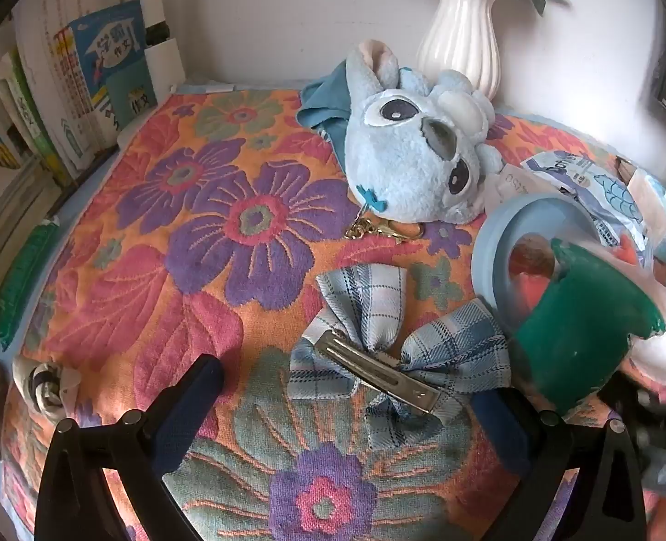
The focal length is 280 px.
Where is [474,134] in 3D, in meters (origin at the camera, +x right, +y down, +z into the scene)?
(0.079, -0.078, 0.132)

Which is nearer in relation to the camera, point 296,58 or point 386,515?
point 386,515

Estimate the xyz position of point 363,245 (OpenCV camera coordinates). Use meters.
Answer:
(0.015, -0.012, 0.140)

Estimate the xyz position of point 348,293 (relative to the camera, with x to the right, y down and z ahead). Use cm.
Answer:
(0.6, 0.9, 10.8)

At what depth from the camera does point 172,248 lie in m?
0.142

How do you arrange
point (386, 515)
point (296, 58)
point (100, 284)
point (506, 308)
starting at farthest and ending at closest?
point (296, 58) → point (100, 284) → point (506, 308) → point (386, 515)

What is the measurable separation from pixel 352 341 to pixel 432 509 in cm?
7.3

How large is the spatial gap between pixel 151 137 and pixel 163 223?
5.46 inches

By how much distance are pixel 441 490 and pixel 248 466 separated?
0.232 ft

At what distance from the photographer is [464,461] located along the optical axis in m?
0.079

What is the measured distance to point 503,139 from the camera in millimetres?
216

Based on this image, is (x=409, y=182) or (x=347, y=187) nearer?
(x=409, y=182)

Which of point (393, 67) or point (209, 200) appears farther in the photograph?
point (209, 200)

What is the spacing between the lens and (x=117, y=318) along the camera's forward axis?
116 mm

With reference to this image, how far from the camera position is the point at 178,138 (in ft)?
0.713

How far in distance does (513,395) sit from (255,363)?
9.7 cm

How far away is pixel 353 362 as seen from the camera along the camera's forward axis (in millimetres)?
94

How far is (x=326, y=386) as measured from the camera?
0.095 metres

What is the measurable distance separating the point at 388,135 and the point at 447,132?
0.028m

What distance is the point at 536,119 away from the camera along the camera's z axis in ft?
0.909

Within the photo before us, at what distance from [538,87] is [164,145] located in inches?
18.72

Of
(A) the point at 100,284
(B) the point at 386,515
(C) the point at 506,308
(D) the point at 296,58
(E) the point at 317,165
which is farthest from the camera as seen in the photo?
(D) the point at 296,58

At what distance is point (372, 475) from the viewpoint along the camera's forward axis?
0.080m
